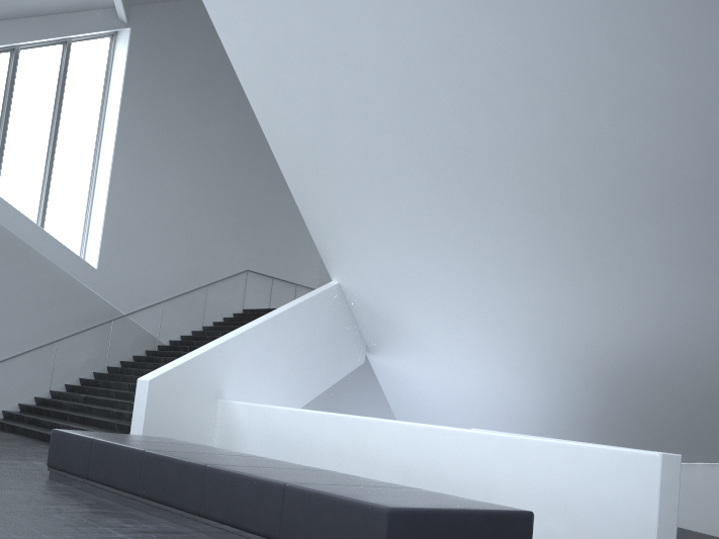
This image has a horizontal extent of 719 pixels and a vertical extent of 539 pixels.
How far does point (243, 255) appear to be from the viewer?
81.0ft

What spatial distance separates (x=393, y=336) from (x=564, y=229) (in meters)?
7.21

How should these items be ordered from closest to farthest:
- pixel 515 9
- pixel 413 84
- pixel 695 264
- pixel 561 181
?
1. pixel 515 9
2. pixel 695 264
3. pixel 561 181
4. pixel 413 84

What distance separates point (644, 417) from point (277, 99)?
757cm

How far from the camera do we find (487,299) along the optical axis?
46.8 ft

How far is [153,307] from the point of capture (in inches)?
863

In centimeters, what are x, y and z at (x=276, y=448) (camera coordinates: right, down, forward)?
(-123, 265, 1316)

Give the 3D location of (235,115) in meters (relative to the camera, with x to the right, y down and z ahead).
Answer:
(-3.39, -4.18, 24.44)

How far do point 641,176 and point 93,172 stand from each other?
48.1 ft

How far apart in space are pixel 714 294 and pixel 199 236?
50.4 feet

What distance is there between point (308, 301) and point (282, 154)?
9.73ft

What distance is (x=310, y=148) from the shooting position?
15123 mm

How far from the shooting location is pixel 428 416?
20.0m

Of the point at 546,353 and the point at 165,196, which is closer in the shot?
the point at 546,353

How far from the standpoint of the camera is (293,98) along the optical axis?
14.4 metres

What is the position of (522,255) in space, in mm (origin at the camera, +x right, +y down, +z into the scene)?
(2269, -194, 12664)

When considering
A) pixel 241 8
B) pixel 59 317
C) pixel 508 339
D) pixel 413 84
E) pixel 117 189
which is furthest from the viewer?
pixel 117 189

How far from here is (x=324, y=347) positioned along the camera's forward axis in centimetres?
1790

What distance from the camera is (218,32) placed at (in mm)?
14681

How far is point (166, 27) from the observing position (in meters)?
22.3

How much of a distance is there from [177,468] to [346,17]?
6575mm

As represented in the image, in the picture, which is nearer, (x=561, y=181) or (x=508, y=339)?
(x=561, y=181)

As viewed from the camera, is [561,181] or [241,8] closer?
[561,181]
